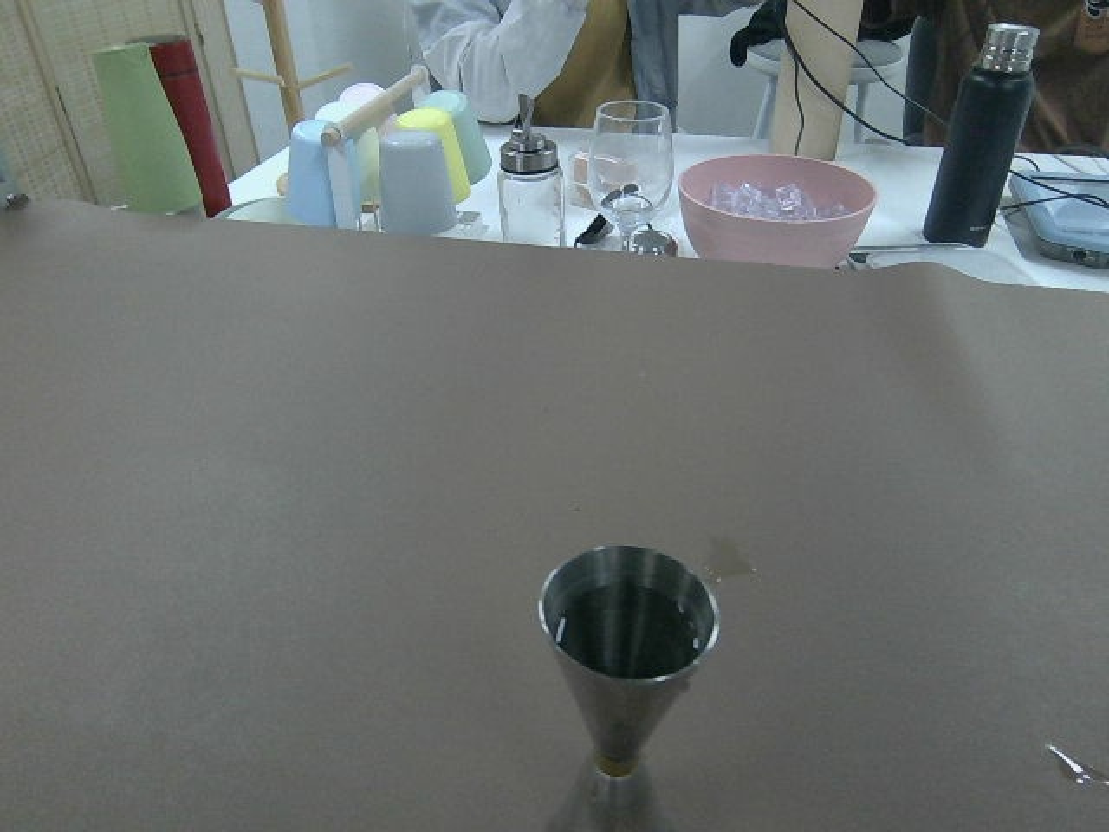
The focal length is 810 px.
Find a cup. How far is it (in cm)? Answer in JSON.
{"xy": [418, 200], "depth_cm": 74.6}
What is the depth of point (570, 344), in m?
0.55
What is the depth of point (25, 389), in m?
0.51
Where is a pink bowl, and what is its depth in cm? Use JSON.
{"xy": [721, 234], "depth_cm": 76.2}
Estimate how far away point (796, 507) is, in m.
0.42
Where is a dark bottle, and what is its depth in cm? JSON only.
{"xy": [995, 91], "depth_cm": 81.2}
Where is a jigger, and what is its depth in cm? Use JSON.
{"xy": [629, 619], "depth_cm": 23.4}
